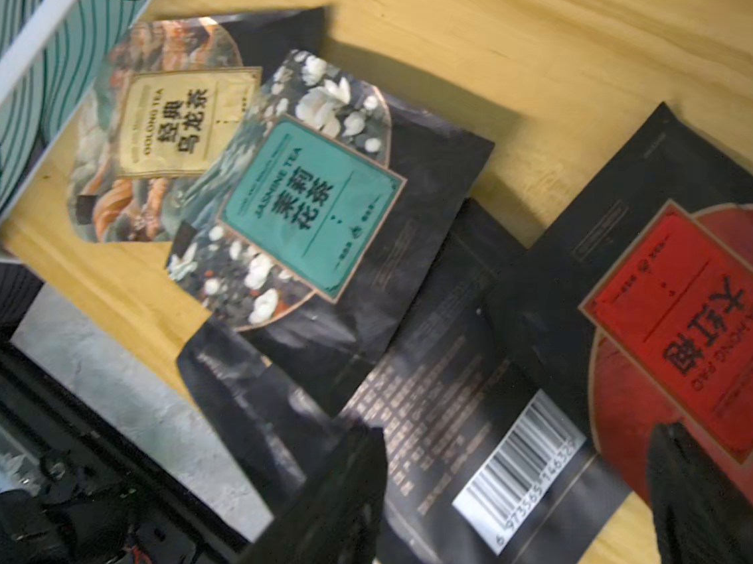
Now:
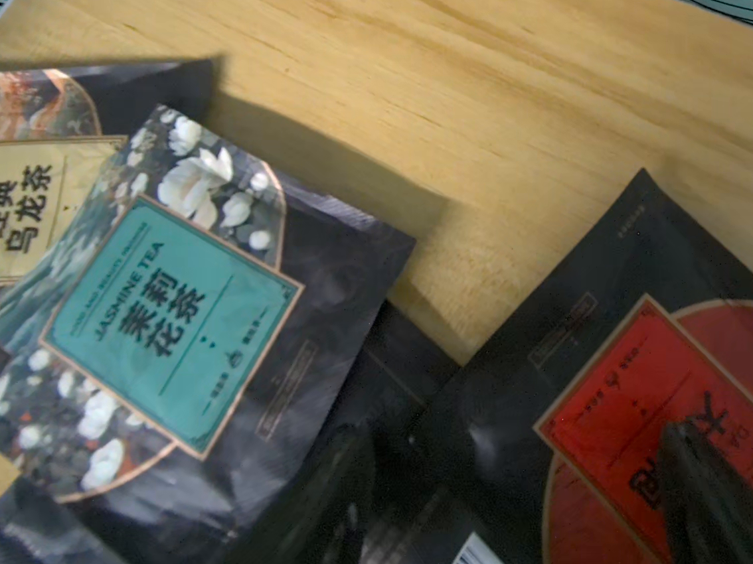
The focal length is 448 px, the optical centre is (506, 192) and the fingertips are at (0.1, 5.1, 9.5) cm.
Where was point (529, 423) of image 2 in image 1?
[575, 304]
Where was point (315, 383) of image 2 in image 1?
[416, 250]
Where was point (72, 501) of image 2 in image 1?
[243, 330]
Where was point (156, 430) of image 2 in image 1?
[300, 282]
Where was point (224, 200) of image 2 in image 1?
[345, 117]
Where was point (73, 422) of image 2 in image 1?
[241, 277]
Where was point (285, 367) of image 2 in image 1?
[394, 238]
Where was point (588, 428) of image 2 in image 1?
[625, 307]
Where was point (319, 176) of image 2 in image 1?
[417, 97]
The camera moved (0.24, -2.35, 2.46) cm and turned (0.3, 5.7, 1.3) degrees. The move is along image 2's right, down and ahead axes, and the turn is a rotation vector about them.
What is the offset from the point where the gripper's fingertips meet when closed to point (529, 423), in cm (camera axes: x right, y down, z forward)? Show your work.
In image 1: (575, 304)
Lens distortion: small
With the camera's turn undone = (575, 304) rotated by (-0.3, -5.7, -1.3) degrees = (532, 304)
Disparity in y = 304 - 423 = -119 px
Pixels from centre = 304 - 192 = 112 px
Depth = (focal length · move down - pixels from centre · move ahead) / disparity = (448 · (-2.35) - 112 · 2.46) / (-119) = (-1052.8 - 275.52) / (-119) = -1328.32 / (-119) = 11.2 cm
Right of the camera ≈ 0.6 cm
Down from the camera ≈ 5.4 cm
Offset = (right, down, depth) - fingertips = (0.6, 5.4, 11.2) - (0.1, 5.1, 9.5) = (0.5, 0.3, 1.7) cm
Between the fingers? maybe
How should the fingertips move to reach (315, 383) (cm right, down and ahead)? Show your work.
In image 1: (416, 250)
Lens distortion: small
With the camera's turn undone = (416, 250) rotated by (-0.3, -5.7, -1.3) degrees = (370, 256)
Disparity in y = 256 - 383 = -127 px
Pixels from centre = 256 - 192 = 64 px
Depth = (focal length · move down - pixels from centre · move ahead) / disparity = (448 · (-2.35) - 64 · 2.46) / (-127) = (-1052.8 - 157.44) / (-127) = -1210.24 / (-127) = 9.5 cm
Right of the camera ≈ -4.1 cm
Down from the camera ≈ 3.8 cm
Offset = (right, down, depth) - fingertips = (-4.1, 3.8, 9.5) - (0.1, 5.1, 9.5) = (-4.2, -1.3, 0.0) cm
Between the fingers? maybe
